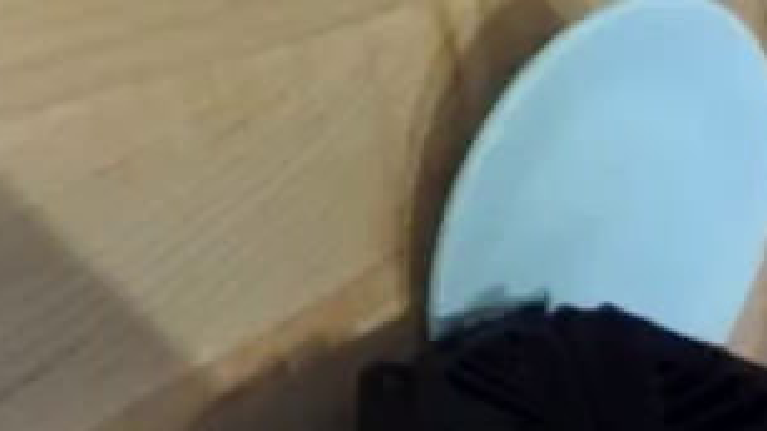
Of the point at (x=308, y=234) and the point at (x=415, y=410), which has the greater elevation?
The point at (x=415, y=410)
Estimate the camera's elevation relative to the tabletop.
Around 10.7 centimeters
